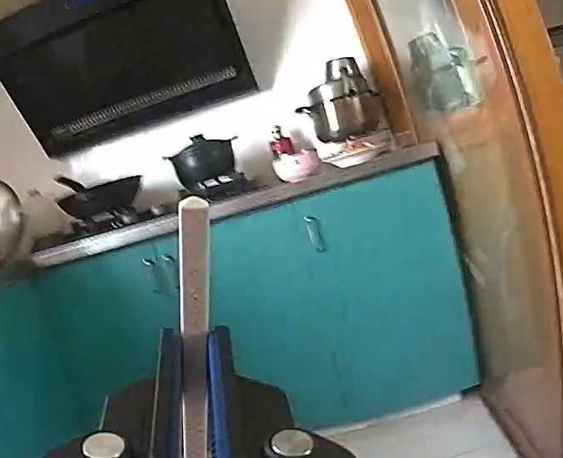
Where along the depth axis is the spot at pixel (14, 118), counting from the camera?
The distance between the lens and the spot at pixel (14, 118) is 1.92 m.
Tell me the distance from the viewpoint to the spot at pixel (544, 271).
The distance from the camera to the spot at pixel (544, 271) is 0.87 m.
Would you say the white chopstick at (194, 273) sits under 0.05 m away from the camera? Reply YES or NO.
NO
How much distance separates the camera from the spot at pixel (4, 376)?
Measured from the camera, the spot at pixel (4, 376) is 1.22 m away.
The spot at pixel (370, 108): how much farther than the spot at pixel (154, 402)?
Compared with the spot at pixel (154, 402), the spot at pixel (370, 108) is farther from the lens by 1.68 m.
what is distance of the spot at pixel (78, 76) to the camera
From the lens, the spot at pixel (78, 76) is about 1.73 m away.
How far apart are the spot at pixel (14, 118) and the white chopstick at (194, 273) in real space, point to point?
A straight line from the spot at pixel (14, 118) to the white chopstick at (194, 273) would be 2.17 m long.
